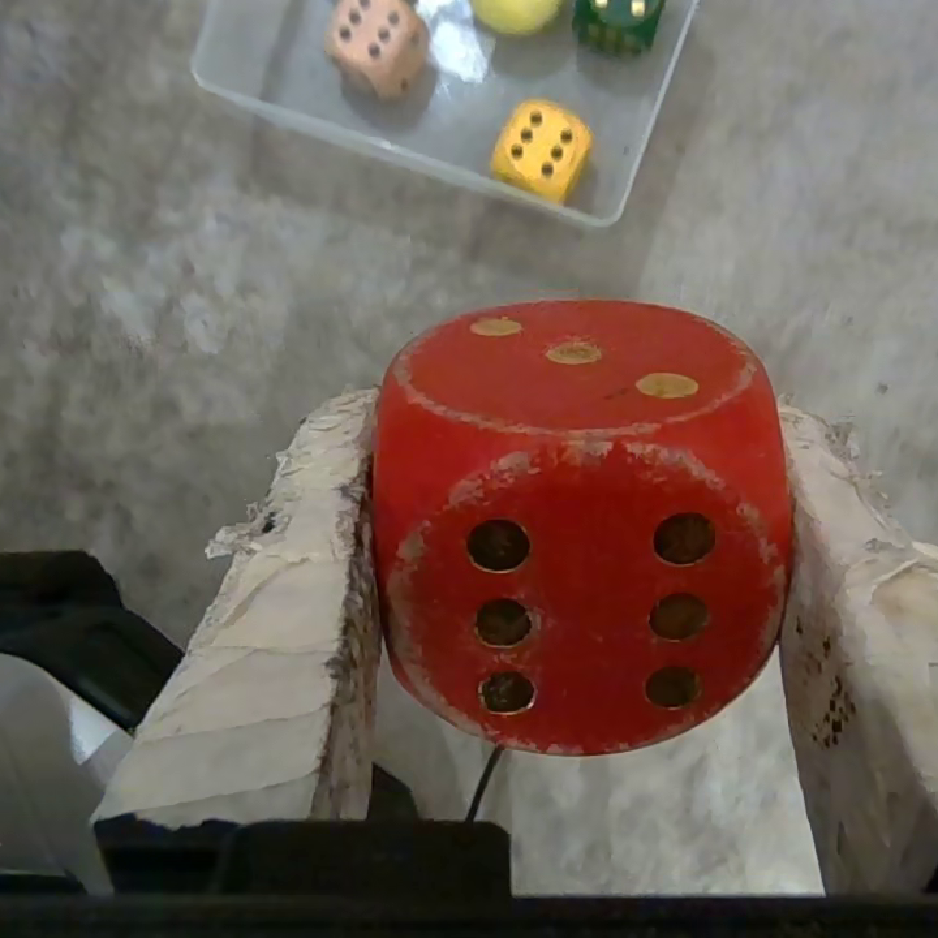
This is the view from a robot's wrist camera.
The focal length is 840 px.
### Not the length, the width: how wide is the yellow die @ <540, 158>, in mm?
52 mm

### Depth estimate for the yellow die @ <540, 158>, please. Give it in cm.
48.8 cm

